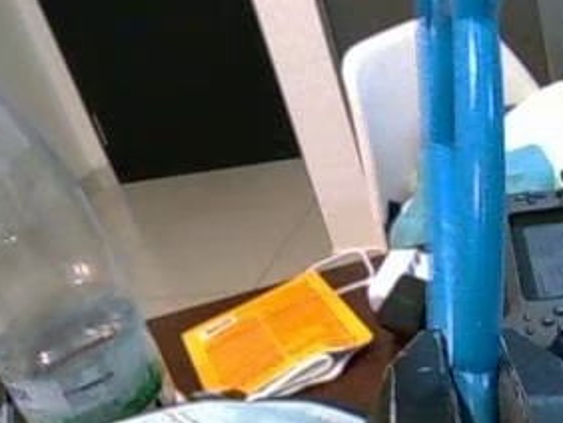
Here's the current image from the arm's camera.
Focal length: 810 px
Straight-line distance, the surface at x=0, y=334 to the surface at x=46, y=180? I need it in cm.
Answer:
About 7.7 centimeters apart.
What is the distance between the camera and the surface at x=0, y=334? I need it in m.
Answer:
0.409 meters or so.
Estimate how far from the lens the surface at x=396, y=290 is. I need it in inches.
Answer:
Roughly 21.1 inches from the viewpoint.
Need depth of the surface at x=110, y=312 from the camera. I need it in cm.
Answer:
About 42.8 centimeters from the camera.
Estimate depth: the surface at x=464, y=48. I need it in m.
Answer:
The surface at x=464, y=48 sits about 0.092 meters away.
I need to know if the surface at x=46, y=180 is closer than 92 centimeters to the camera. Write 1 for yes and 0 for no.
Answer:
1
